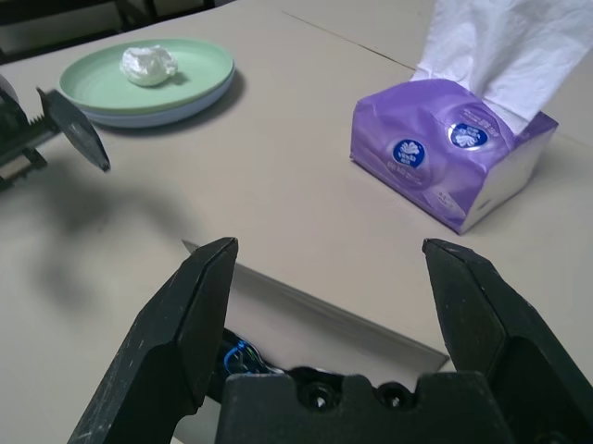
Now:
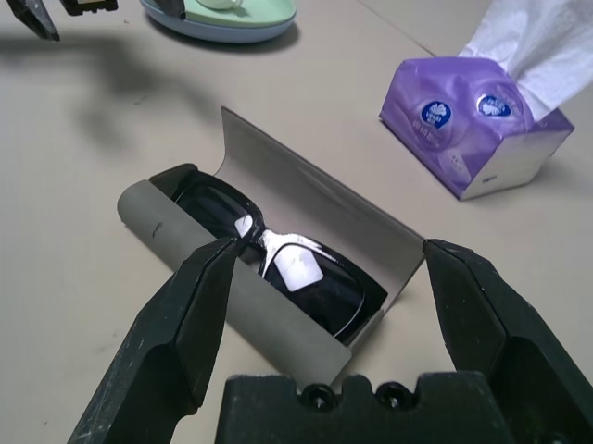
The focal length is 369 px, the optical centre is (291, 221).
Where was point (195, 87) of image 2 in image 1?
[153, 189]
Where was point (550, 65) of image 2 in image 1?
[514, 72]
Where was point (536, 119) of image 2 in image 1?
[516, 133]
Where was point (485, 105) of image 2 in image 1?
[458, 137]
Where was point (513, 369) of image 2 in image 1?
on the gripper
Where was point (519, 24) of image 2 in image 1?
[468, 37]
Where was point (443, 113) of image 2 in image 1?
[416, 151]
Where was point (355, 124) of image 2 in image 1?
[327, 176]
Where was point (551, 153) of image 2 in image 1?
[540, 152]
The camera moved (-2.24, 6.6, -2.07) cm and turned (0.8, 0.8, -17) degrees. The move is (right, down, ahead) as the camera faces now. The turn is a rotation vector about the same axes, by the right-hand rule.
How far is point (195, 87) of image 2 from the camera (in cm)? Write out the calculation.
Match in image 1: (153, 189)
Lens distortion: small
Without the rotation = (153, 189) rotated by (-0.8, -0.8, 17) degrees = (162, 154)
Parallax in y = 154 - 87 = 67 px
Pixels from centre = 154 - 221 = -67 px
Depth = (focal length * move down - pixels from centre * move ahead) / parallax = (369 * 6.6 - (-67) * (-2.07)) / 67 = (2435.4 - 138.69) / 67 = 2296.71 / 67 = 34.3 cm
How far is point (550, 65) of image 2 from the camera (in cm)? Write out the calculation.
Match in image 1: (514, 72)
Lens distortion: small
Without the rotation = (514, 72) rotated by (-0.8, -0.8, 17) degrees = (539, 149)
Parallax in y = 149 - 65 = 84 px
Pixels from centre = 149 - 221 = -72 px
Depth = (focal length * move down - pixels from centre * move ahead) / parallax = (369 * 6.6 - (-72) * (-2.07)) / 84 = (2435.4 - 149.04) / 84 = 2286.36 / 84 = 27.2 cm
